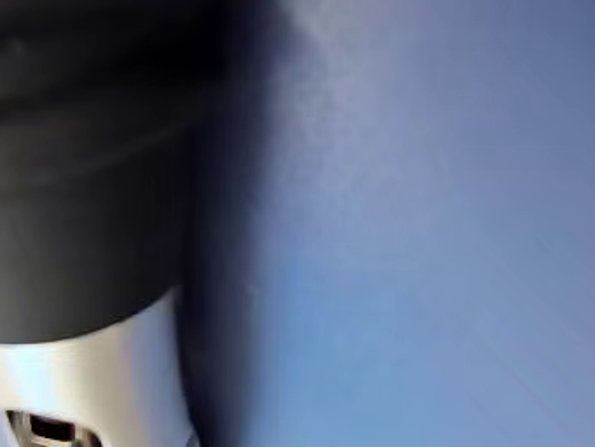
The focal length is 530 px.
The direct distance between the blue cover at (519, 219) and the spot at (461, 385) works out to 26 mm.
The 3D distance between the spot at (177, 234) and the spot at (407, 79) comes to 38 mm.
The estimated depth of the spot at (492, 264) from the camera is 78 mm.
Between the spot at (376, 184) and the spot at (522, 372), the distance is 36 mm.
